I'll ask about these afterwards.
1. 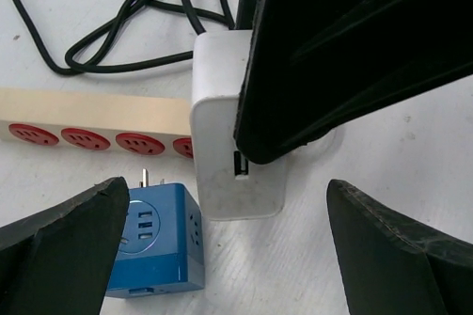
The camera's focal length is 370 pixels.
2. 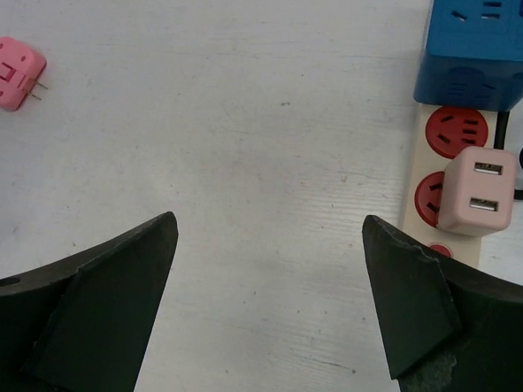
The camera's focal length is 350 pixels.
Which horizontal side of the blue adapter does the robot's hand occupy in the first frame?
right
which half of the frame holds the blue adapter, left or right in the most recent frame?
right
